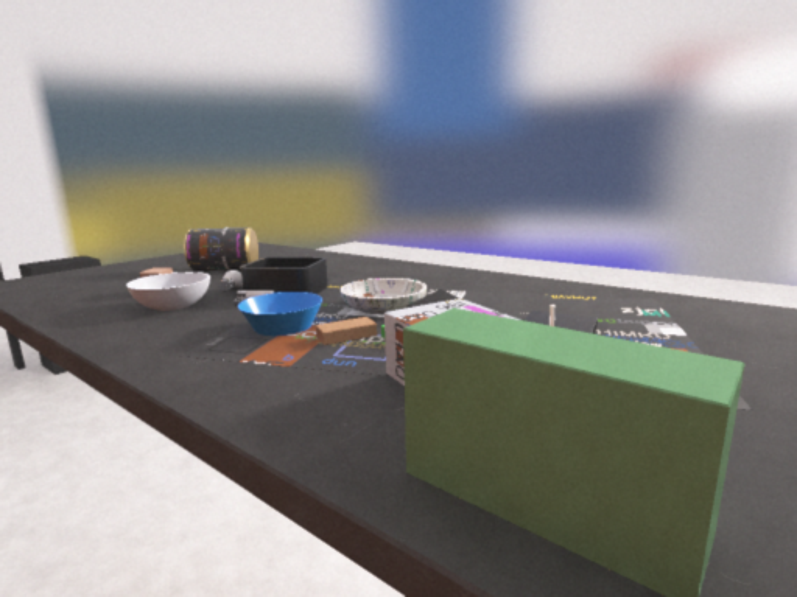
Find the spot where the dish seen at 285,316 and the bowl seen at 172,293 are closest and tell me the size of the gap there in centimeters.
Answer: 10.2 cm.
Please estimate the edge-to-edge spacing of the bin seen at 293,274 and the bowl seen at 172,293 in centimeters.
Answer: 4.1 cm.
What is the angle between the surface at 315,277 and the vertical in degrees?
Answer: 0°.
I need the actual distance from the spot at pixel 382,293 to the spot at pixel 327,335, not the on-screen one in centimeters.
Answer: 18.2 cm.
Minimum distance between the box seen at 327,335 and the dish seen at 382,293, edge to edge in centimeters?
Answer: 3.6 cm.
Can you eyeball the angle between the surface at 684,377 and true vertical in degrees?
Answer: 90°.
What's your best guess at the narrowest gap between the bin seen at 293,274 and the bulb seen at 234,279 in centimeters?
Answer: 2.0 cm.
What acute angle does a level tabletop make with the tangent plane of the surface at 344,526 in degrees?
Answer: 89°.
